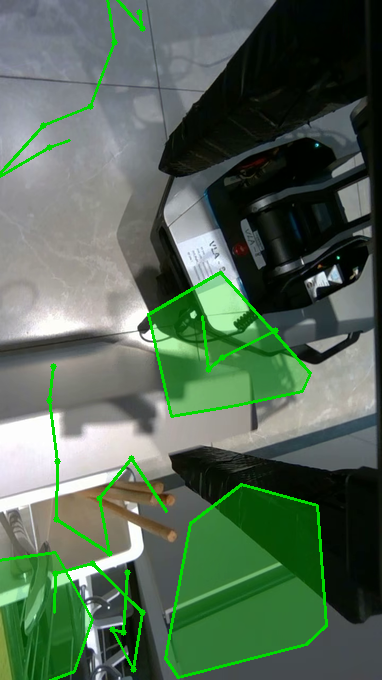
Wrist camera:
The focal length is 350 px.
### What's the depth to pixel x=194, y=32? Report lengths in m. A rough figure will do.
0.93 m

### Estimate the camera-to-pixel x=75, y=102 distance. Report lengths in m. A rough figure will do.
0.81 m

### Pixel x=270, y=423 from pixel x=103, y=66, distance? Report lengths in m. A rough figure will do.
1.02 m

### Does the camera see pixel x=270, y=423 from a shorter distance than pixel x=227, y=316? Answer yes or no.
no

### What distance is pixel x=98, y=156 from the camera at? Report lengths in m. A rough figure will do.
0.83 m

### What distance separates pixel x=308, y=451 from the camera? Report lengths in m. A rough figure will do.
0.93 m

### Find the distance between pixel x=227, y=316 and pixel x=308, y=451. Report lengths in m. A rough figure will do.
0.49 m

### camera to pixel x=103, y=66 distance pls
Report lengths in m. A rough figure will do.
0.84 m

